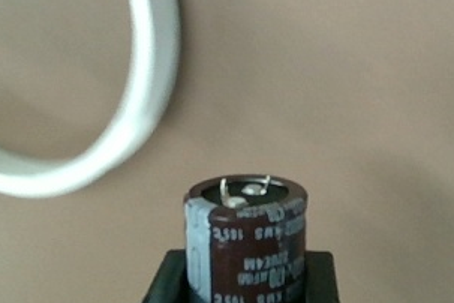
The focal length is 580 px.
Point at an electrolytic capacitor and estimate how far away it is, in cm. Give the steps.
Pixel: (246, 260)
Edge pixels: (189, 285), (303, 285)
Size in the image = 303 − 189 = 114 px
Real size ≈ 2.7 cm
Distance from the camera = focal length × real size ÷ size in the image = 580 × 2.7 ÷ 114 = 13.7 cm
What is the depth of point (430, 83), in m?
0.225
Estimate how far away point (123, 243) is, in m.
0.288
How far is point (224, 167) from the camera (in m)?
0.261
